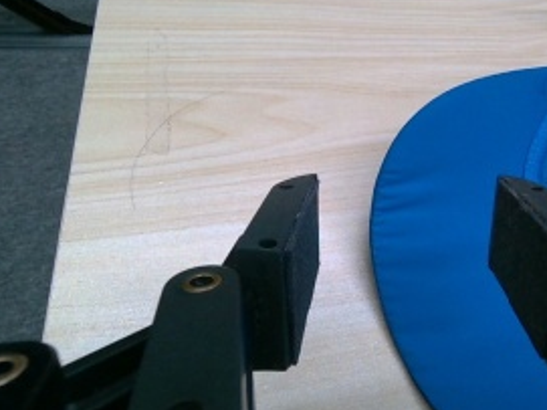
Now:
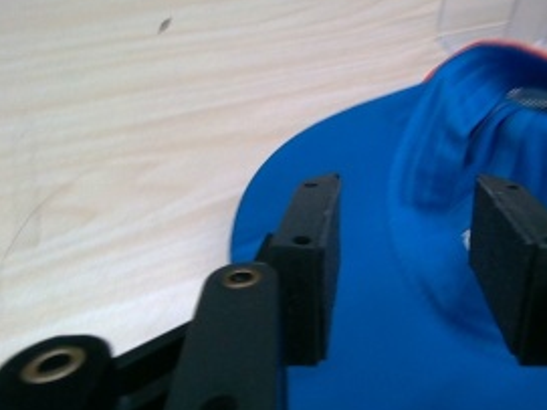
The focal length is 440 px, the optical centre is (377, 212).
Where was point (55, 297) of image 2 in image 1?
[184, 205]
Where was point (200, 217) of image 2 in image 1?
[328, 157]
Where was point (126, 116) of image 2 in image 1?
[255, 49]
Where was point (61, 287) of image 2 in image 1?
[190, 197]
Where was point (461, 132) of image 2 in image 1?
out of view
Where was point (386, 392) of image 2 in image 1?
[517, 361]
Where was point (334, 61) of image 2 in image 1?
[458, 37]
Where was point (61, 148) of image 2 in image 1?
[192, 67]
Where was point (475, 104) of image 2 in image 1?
out of view
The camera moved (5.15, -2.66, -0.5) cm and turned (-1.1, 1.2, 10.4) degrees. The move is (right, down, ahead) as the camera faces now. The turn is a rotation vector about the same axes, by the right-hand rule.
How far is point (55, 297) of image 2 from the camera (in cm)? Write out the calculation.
In image 1: (184, 205)
Lens distortion: small
Without the rotation = (184, 205) rotated by (1.1, -1.2, -10.4) degrees = (174, 233)
Parallax in x = 174 - 55 = 119 px
Pixels from centre = 174 - 377 = -203 px
Depth = (focal length * move right - pixels from centre * move ahead) / parallax = (440 * 5.15 - (-203) * (-0.5)) / 119 = (2266 - 101.5) / 119 = 2164.5 / 119 = 18.2 cm
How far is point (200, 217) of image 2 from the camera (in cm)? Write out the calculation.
In image 1: (328, 157)
Lens distortion: small
Without the rotation = (328, 157) rotated by (1.1, -1.2, -10.4) degrees = (309, 159)
Parallax in x = 309 - 200 = 109 px
Pixels from centre = 309 - 377 = -68 px
Depth = (focal length * move right - pixels from centre * move ahead) / parallax = (440 * 5.15 - (-68) * (-0.5)) / 109 = (2266 - 34) / 109 = 2232 / 109 = 20.5 cm
